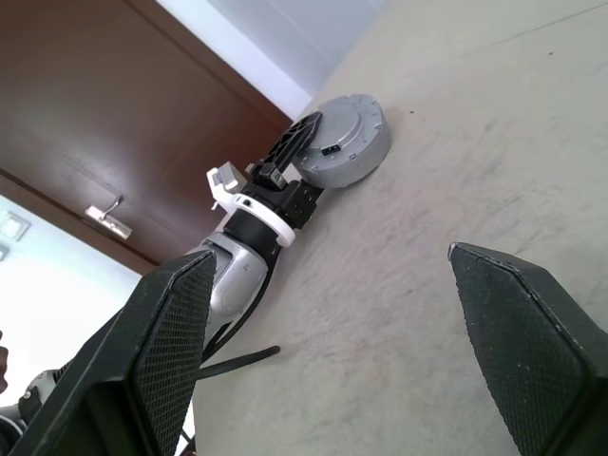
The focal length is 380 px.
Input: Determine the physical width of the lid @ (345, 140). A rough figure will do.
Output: Roughly 0.07 meters.
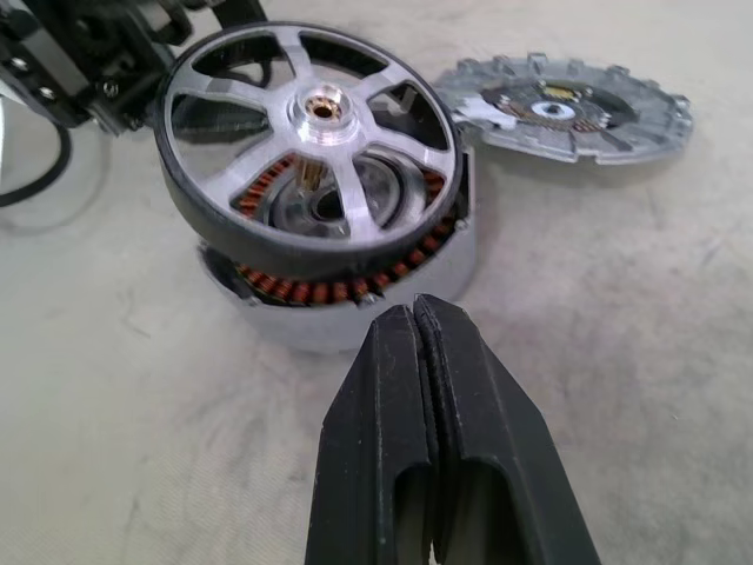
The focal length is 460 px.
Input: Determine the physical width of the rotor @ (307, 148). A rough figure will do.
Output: Roughly 0.08 meters.
